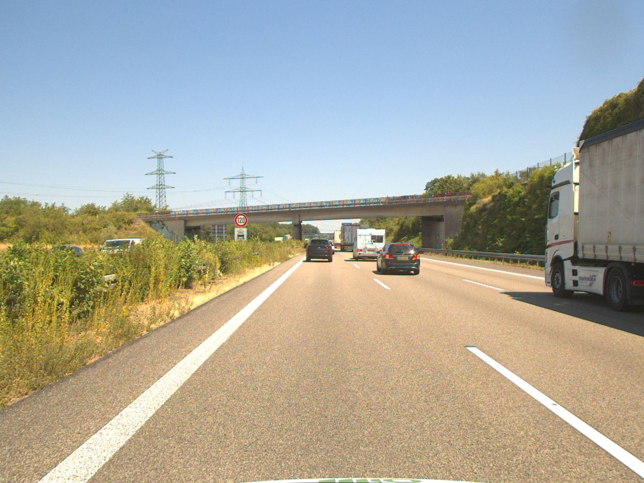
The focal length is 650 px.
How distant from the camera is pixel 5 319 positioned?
7618 millimetres

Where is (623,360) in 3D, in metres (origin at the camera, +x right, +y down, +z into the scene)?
(4.00, 1.50, 8.54)

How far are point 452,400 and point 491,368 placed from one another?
6.01 ft

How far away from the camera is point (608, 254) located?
1546 cm

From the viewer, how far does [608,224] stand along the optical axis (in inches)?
608

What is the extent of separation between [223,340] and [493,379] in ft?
14.5

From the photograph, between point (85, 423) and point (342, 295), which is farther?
point (342, 295)

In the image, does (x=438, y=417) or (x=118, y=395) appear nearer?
(x=438, y=417)

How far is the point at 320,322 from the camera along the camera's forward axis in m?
12.3

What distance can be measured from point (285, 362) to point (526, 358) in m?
3.21

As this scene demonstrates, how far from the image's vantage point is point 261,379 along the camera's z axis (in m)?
7.26

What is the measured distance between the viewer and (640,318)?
1346 centimetres

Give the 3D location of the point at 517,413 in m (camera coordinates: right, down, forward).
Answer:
(1.77, 1.48, 5.83)

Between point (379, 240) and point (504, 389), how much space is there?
4563 centimetres

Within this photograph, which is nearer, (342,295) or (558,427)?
(558,427)

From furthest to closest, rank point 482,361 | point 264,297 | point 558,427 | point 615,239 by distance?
point 264,297 > point 615,239 > point 482,361 > point 558,427

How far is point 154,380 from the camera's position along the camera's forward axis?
7.09 meters

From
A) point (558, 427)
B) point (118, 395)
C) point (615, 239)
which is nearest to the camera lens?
point (558, 427)

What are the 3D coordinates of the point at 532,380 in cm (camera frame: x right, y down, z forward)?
(234, 148, 719)

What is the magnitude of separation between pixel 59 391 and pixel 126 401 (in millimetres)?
864

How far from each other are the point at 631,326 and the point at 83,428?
1010 cm

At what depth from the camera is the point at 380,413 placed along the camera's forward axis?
579 cm

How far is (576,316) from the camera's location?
1344cm
